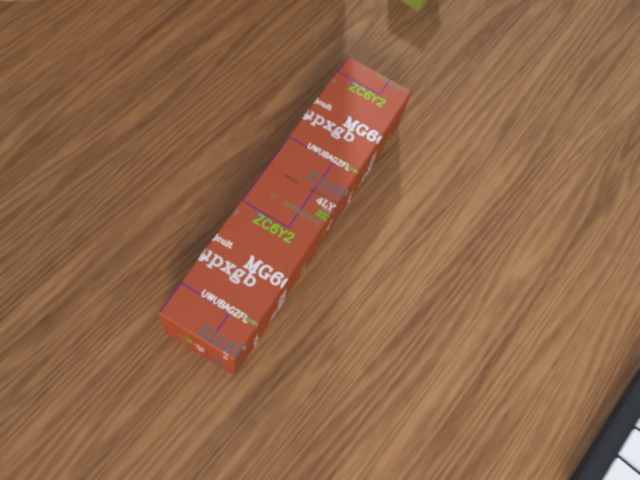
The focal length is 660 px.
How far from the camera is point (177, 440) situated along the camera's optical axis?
33.0cm

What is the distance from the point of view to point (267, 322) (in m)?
0.349

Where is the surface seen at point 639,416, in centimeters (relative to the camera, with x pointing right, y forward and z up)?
(16.9, 34.6, -9.3)

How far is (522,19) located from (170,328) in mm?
330

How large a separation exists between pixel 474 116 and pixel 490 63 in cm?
4.7

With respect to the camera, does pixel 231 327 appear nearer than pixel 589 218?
Yes

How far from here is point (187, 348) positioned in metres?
0.349

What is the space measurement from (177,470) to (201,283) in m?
0.093

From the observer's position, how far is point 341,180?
1.172 feet

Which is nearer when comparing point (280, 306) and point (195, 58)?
point (280, 306)

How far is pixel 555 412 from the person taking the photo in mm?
357

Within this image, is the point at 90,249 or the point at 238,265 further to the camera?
the point at 90,249

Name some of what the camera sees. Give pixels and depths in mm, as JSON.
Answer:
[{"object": "box", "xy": [284, 218], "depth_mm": 344}]

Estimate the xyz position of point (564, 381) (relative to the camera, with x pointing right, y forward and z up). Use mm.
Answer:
(136, 364, -79)

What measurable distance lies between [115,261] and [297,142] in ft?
0.396

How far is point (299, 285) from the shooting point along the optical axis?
0.370 m

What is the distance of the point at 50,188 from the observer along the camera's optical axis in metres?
0.378

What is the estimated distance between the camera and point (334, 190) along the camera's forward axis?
13.95 inches
